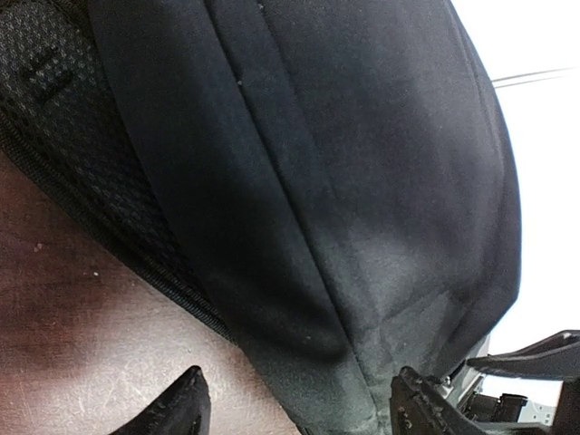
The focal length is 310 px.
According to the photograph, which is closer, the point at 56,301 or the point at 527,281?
the point at 56,301

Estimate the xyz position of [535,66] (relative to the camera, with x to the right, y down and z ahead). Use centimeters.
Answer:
(60.0, -40.4, 53.5)

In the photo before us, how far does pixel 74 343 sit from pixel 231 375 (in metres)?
0.087

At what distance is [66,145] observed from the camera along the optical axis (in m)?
0.096

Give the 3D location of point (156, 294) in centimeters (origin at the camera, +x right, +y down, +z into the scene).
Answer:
(-6.6, 3.2, 13.1)

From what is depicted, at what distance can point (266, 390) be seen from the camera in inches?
6.75

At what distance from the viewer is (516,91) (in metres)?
0.615

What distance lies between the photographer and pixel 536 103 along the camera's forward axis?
57.7 cm

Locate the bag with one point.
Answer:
(299,180)

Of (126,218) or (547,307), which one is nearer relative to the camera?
(126,218)

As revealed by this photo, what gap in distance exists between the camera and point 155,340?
0.422ft

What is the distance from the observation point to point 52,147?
9.1 centimetres

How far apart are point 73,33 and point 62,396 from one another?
160mm

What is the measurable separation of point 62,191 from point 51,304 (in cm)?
4.8

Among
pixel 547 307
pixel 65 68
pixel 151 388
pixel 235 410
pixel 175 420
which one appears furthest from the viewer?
pixel 547 307

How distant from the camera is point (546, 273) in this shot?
0.548 m

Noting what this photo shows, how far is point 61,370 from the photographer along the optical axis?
0.316 feet

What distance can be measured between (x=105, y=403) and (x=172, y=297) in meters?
0.065
